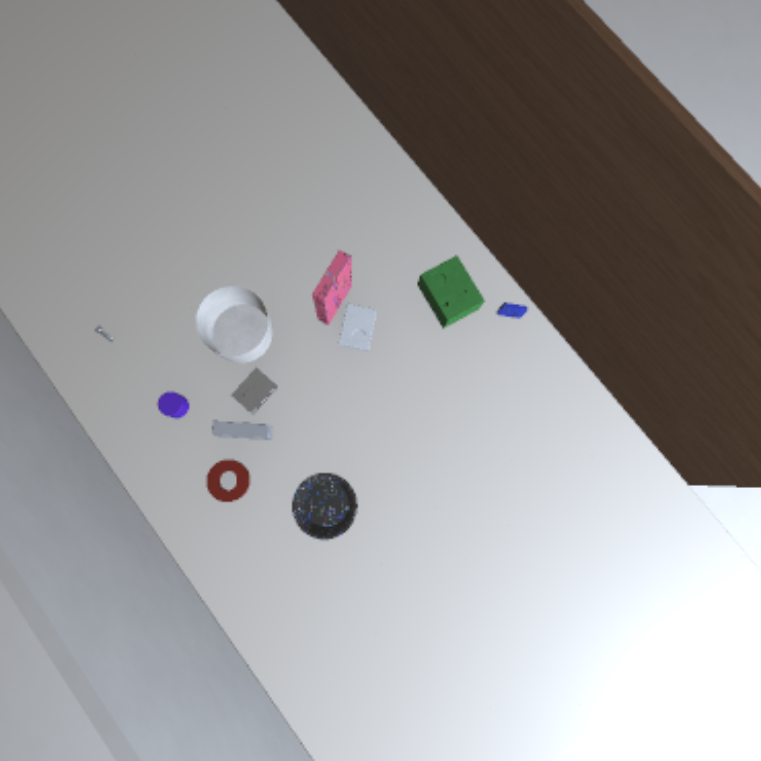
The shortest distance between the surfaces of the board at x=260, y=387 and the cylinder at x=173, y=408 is 7.5 centimeters.
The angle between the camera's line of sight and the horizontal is 81°.
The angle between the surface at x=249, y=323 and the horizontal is 0°.
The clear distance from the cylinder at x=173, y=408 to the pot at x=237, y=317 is 9.0 centimeters.
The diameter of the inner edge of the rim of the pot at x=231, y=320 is 11.5 centimeters.
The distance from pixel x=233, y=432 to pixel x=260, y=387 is 9.4 centimeters.
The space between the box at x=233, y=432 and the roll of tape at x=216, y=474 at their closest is 3.7 centimeters.
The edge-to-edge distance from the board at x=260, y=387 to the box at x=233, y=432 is 1.8 centimeters.
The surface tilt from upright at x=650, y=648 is 90°.
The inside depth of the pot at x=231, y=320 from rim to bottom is 8.9 centimeters.
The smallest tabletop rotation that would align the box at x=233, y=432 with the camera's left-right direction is 3°.
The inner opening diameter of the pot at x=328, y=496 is 9.4 centimeters.
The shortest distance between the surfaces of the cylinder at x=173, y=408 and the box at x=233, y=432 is 5.8 centimeters.
